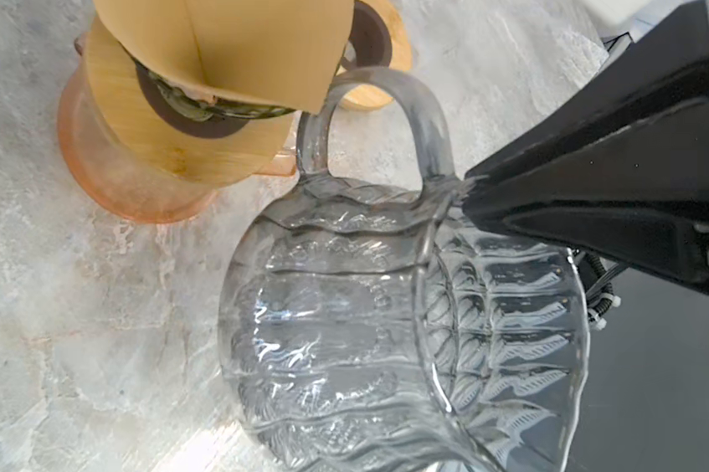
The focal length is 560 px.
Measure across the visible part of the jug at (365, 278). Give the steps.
Actual span: about 11.9 cm
Edges: (224, 281), (576, 275)
Span in the image = sqrt((576 - 224)^2 + (281 - 275)^2) = 352 px
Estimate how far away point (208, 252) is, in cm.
35.3
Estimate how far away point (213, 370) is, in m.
0.338
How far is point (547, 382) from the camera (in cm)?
17.7
